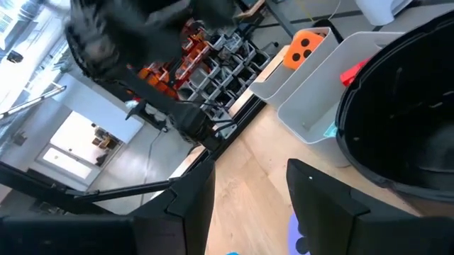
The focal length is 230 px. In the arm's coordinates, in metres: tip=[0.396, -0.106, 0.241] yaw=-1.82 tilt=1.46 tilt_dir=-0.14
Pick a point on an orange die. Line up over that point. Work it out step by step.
Orange die: pixel (306, 49)
Going straight down, the gripper lands: below the image
Gap right in the image ≈ 0.094 m
Gap up in the image ≈ 0.402 m
Image right, in the arm's axes = (cos(yaw), sin(yaw)) = (cos(-1.82), sin(-1.82)) = (-0.247, -0.969)
Image up, in the arm's axes = (-sin(yaw), cos(yaw)) = (0.969, -0.247)
Move = gap right * image right + gap up * image up = 0.094 * (-0.247, -0.969) + 0.402 * (0.969, -0.247) = (0.366, -0.190) m
Target = tip + move = (0.396, -0.106) + (0.366, -0.190) = (0.762, -0.296) m
Distance to move = sqrt(0.366^2 + (-0.190)^2) = 0.412 m
Lined up to begin with (within 0.02 m)? 0.412 >= 0.02, so no
